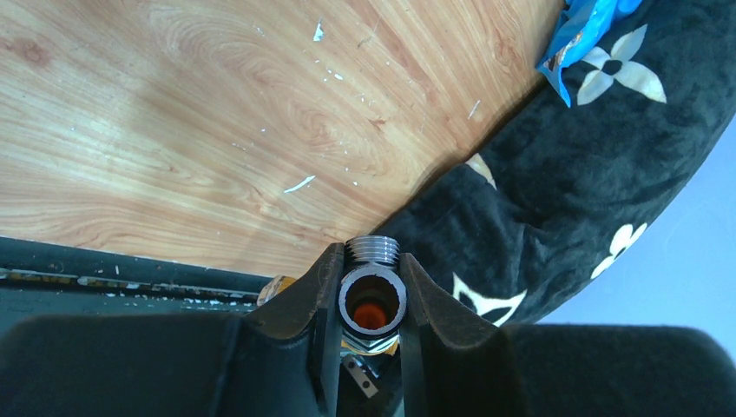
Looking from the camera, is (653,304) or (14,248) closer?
(14,248)

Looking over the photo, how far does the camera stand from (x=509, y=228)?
463 mm

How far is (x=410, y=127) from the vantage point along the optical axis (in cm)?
41.7

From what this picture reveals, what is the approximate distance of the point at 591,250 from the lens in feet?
1.614

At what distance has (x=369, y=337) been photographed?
0.119 metres

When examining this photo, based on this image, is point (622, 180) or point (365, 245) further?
point (622, 180)

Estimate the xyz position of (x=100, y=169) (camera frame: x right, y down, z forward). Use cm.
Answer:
(-18.1, -2.8, 24.4)

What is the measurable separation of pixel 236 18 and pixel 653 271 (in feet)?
2.612

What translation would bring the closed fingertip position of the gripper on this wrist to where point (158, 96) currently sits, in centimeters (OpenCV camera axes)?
(-14.0, -9.3, 9.2)

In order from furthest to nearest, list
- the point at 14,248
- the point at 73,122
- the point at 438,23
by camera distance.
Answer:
the point at 438,23 → the point at 14,248 → the point at 73,122

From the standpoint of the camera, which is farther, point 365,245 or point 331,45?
point 331,45

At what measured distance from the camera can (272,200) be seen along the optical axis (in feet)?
1.155

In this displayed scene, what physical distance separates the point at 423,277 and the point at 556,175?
0.427 metres

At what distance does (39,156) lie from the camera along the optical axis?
21.9 centimetres

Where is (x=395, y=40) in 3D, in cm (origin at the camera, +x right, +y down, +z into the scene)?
(1.9, -15.4, 33.5)

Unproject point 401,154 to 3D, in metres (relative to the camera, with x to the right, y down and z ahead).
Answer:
(0.031, -0.067, 0.434)

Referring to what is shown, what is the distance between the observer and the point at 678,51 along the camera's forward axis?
479mm

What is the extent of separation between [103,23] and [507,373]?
0.261 meters

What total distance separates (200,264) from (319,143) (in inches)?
6.12

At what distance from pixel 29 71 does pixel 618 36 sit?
0.647 m

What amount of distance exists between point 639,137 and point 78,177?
58.0 centimetres

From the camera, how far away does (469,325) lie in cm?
7.8

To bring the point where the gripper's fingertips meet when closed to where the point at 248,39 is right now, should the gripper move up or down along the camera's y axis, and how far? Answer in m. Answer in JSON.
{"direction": "up", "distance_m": 0.137}

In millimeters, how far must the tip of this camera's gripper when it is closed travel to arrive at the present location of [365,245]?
13

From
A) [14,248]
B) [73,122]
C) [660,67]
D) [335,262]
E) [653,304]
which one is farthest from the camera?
[653,304]

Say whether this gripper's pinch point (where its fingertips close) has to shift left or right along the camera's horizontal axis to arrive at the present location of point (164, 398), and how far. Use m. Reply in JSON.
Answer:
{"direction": "left", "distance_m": 0.017}

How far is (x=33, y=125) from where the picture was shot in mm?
210
